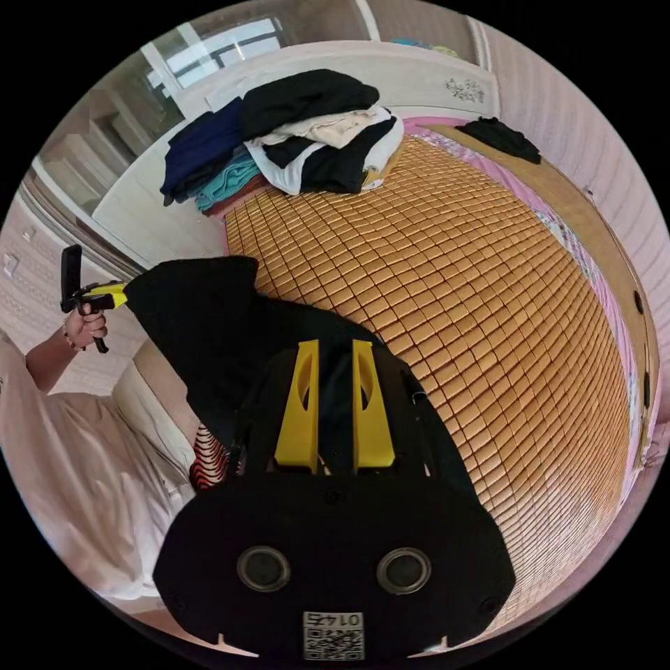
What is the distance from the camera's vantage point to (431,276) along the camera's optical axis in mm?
330

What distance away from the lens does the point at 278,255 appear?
1.333ft

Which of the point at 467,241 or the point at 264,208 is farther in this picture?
the point at 264,208

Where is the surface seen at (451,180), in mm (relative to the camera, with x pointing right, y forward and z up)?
(345, 408, 480)

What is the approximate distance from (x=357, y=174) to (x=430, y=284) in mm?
321

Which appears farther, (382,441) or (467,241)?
(467,241)

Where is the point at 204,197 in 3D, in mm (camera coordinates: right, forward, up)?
(-402, 419, 434)

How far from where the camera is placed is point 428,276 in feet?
1.09

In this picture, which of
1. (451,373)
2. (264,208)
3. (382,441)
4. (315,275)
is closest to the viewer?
(382,441)

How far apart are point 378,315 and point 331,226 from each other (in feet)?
0.81

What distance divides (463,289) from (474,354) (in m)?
0.12

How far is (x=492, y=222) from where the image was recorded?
0.34m

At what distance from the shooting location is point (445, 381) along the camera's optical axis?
0.906 ft

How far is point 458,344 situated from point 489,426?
14.7 centimetres

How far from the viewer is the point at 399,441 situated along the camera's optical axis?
6.2 centimetres

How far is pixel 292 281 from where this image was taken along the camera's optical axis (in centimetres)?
37.5

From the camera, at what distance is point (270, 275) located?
39.3 cm

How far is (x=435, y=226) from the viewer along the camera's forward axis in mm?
361

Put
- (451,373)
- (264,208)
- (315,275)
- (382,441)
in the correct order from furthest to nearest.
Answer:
(264,208)
(315,275)
(451,373)
(382,441)

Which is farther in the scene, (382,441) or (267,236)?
(267,236)

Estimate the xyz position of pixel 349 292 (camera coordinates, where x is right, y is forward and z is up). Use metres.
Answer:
(0.023, 0.345, 0.086)

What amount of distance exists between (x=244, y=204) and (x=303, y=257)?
1.261 feet

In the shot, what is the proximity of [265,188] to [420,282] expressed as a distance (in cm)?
59.7
